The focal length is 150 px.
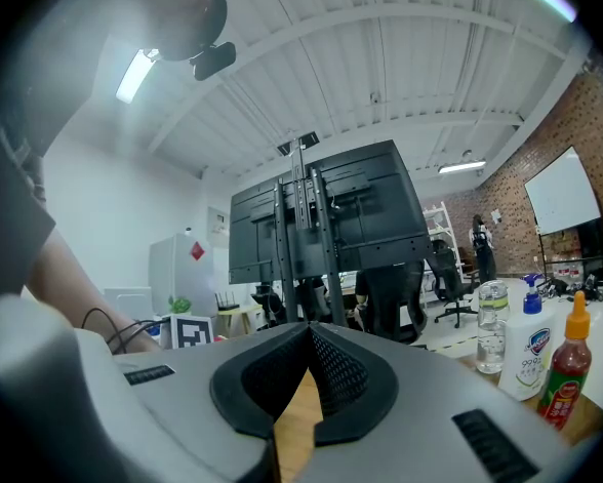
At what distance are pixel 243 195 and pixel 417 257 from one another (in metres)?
1.18

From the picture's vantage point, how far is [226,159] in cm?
231.4

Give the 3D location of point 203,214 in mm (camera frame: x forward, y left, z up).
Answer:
(2121, 1469, 403)

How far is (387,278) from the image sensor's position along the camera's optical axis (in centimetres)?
114.9

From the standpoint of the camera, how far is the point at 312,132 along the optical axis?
85.1cm

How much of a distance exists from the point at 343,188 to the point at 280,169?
2.16 meters

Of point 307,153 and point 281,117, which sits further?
point 307,153

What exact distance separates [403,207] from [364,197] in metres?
0.20

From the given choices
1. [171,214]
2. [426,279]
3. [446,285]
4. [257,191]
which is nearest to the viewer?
[257,191]

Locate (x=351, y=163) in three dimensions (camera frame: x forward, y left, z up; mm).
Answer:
(810, -280, 448)

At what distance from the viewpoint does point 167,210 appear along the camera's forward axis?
1755 mm

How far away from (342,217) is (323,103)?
1.84 m

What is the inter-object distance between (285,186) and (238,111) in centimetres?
164.7

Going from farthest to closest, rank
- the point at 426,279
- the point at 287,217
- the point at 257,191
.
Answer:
the point at 426,279, the point at 257,191, the point at 287,217

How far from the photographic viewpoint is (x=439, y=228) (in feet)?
9.30

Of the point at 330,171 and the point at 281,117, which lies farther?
the point at 281,117

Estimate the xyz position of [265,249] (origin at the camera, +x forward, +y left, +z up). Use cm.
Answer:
(91.9, 21.9, -4.9)

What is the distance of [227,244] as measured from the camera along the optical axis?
2.38 metres

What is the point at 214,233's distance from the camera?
7.266ft

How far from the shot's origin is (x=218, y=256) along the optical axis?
85.89 inches

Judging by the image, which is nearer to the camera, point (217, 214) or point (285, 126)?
point (285, 126)

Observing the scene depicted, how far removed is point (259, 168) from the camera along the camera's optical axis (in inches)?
103.47

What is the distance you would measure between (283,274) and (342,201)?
45.7 centimetres
